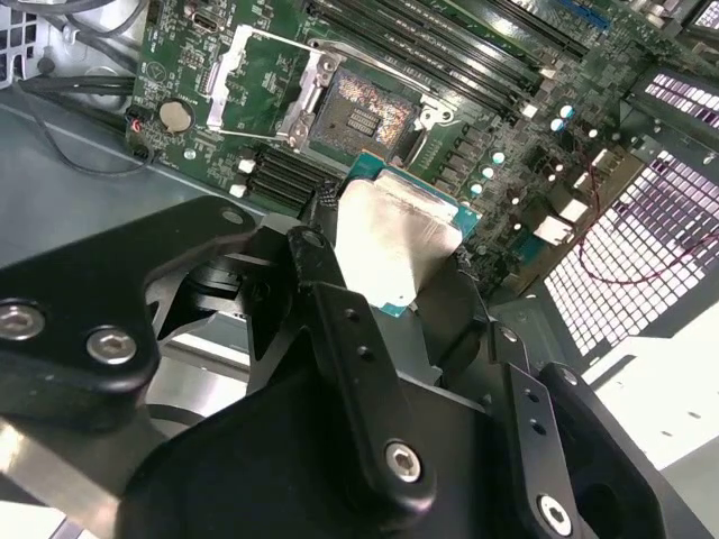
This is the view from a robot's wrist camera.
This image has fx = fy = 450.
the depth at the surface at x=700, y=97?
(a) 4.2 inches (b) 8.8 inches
(b) 8.8 inches
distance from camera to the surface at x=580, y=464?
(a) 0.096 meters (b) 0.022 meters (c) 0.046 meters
(a) 0.096 meters
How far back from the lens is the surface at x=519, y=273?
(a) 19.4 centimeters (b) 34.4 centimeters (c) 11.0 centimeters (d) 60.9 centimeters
(b) 34.4 centimeters
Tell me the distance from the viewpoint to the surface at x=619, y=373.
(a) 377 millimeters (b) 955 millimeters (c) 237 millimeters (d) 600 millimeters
(c) 237 millimeters
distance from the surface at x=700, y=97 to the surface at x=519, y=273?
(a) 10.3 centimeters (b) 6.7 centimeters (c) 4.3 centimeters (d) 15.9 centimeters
(d) 15.9 centimeters
